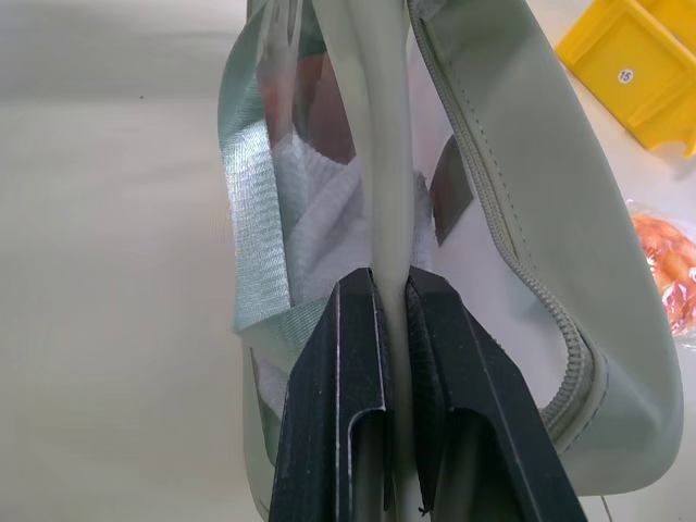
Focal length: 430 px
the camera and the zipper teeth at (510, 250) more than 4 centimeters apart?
yes

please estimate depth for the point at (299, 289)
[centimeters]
13.1

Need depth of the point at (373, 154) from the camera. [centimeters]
8.6

